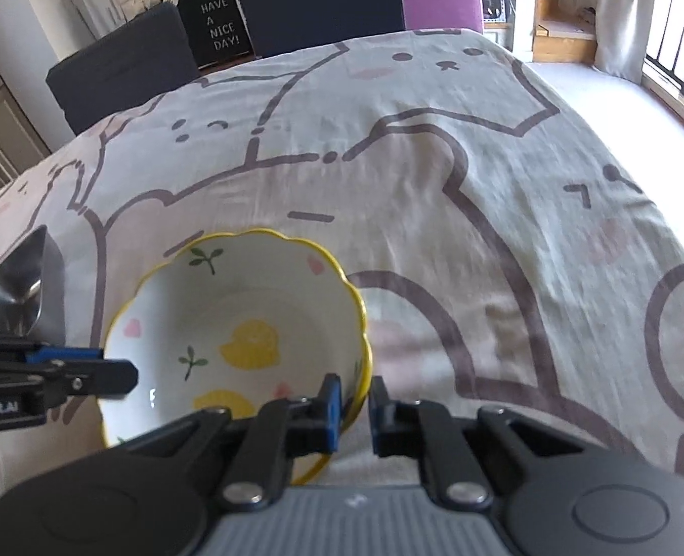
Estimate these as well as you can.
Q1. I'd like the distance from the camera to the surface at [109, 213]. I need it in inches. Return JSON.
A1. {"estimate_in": 12.9}

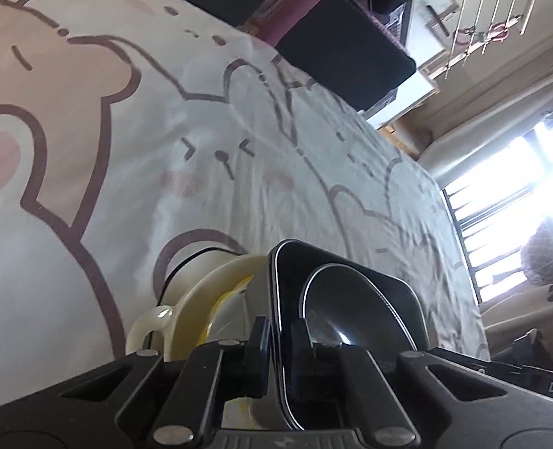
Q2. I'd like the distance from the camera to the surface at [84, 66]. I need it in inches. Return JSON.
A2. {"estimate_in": 12.6}

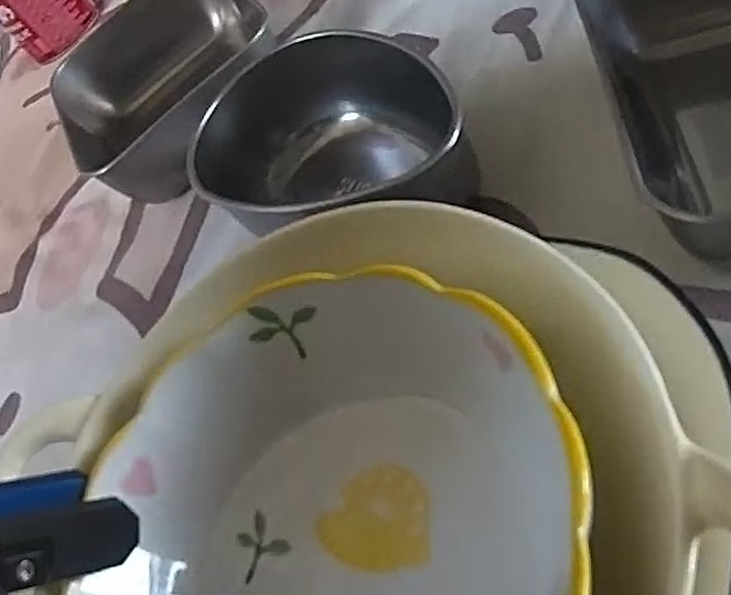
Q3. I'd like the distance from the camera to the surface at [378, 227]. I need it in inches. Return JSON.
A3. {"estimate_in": 7.9}

